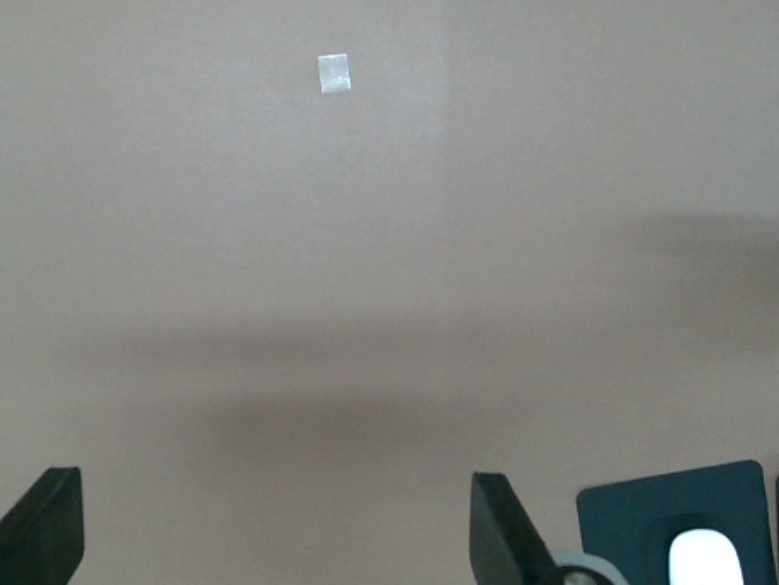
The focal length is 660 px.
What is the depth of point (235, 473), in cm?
56.4
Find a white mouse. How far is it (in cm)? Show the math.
Position in the image: (705, 570)
Endpoints: (669, 575), (738, 558)
Size in pixels = sqrt((738 - 669)^2 + (575 - 558)^2) = 71 px
Actual size: about 5.9 cm
Depth = focal length * actual size / size in pixels = 660 * 5.9 / 71 = 54.8 cm
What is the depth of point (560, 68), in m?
0.538
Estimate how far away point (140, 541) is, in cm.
56.9
